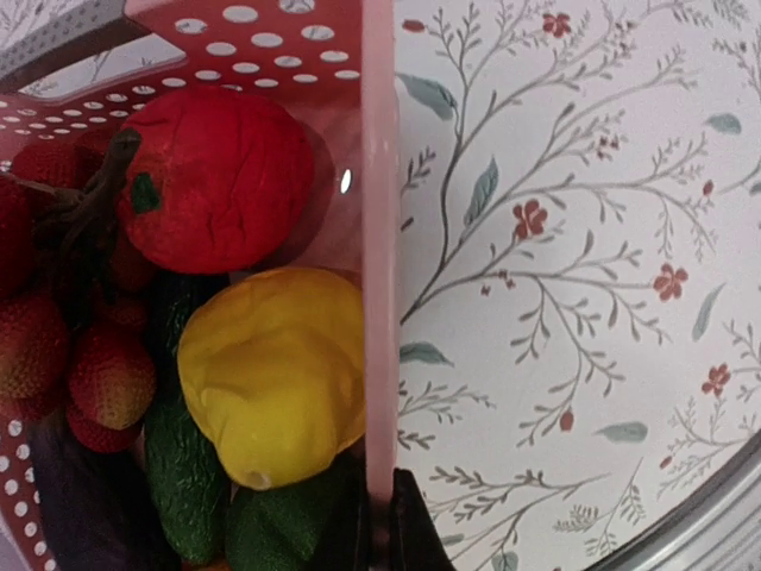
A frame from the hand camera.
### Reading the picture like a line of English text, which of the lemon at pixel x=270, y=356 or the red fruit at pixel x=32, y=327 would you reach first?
the red fruit

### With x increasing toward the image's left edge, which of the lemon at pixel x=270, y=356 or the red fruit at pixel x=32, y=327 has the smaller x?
the lemon

